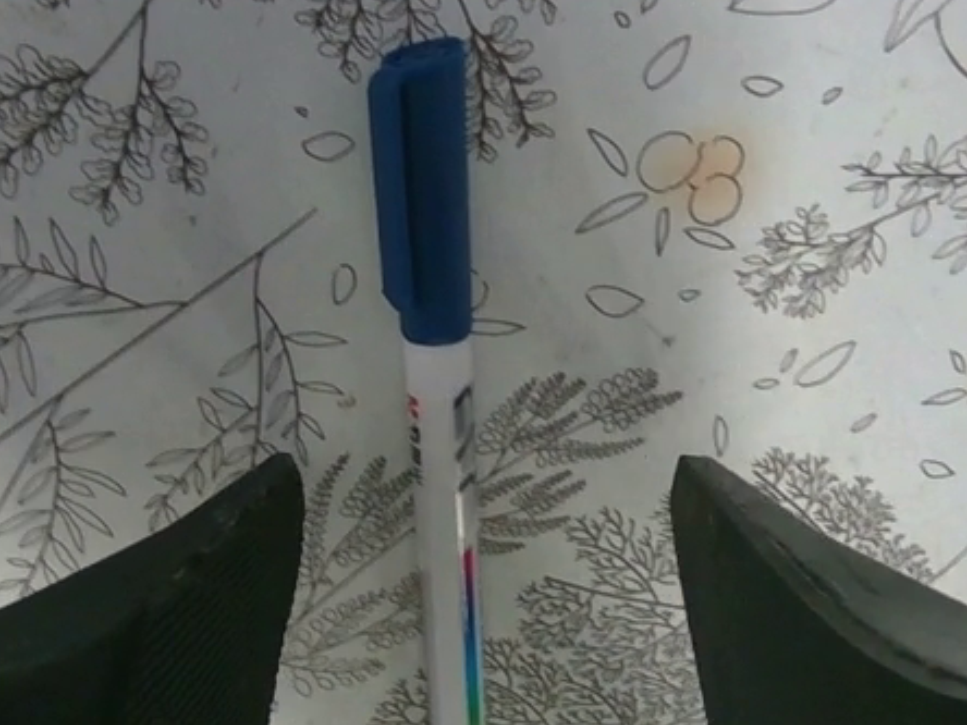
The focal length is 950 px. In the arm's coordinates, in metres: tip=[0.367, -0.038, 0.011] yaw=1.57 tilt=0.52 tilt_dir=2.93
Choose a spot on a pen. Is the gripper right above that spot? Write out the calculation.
Pen: at (421, 83)
Where the gripper would land: (487, 456)
Offset right in the image ≈ -0.009 m
Offset up in the image ≈ 0.061 m
Image right, in the arm's axes = (cos(yaw), sin(yaw)) = (cos(1.57), sin(1.57)) = (0.001, 1.000)
Image up, in the arm's axes = (-sin(yaw), cos(yaw)) = (-1.000, 0.001)
Move = offset right × image right + offset up × image up = -0.009 × (0.001, 1.000) + 0.061 × (-1.000, 0.001) = (-0.061, -0.009) m
Target = tip + move = (0.367, -0.038) + (-0.061, -0.009) = (0.306, -0.047) m
Length of the move = √((-0.061)² + (-0.009)²) = 0.062 m
Lined up (within 0.02 m)? 0.062 ≥ 0.02, so no
